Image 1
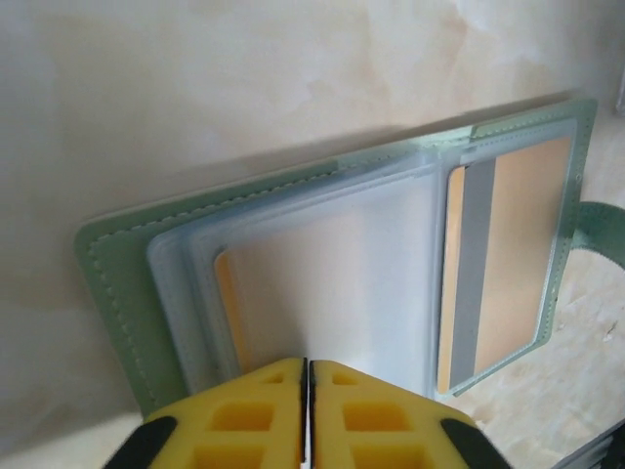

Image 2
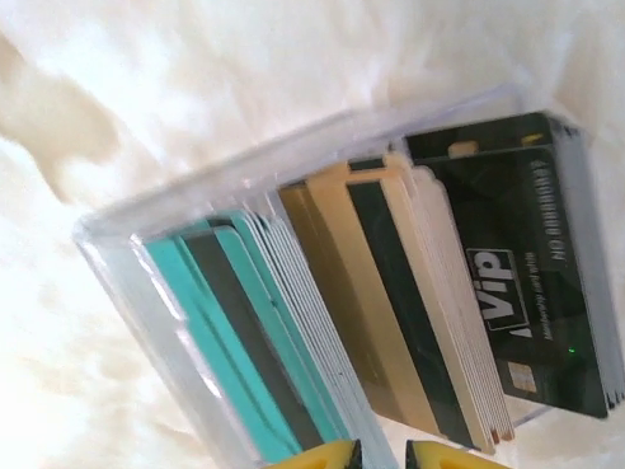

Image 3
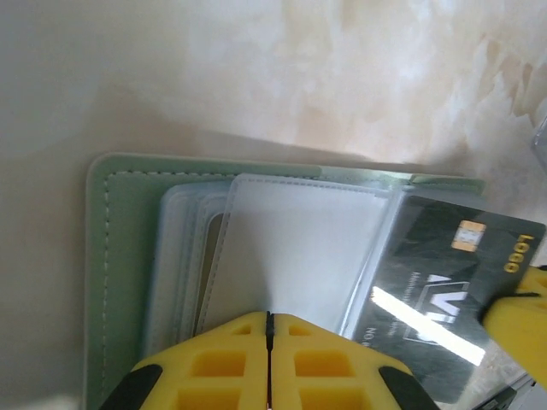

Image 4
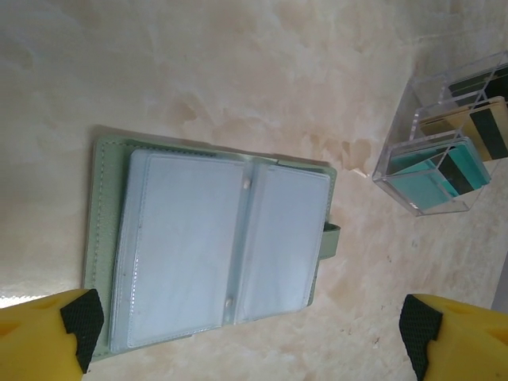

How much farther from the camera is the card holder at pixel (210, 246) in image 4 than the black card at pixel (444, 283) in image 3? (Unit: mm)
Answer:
44
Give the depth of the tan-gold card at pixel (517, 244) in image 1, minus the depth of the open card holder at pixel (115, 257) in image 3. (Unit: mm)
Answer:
64
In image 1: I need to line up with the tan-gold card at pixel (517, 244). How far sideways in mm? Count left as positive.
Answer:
-73
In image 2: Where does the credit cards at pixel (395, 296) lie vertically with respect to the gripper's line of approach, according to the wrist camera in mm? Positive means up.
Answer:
9
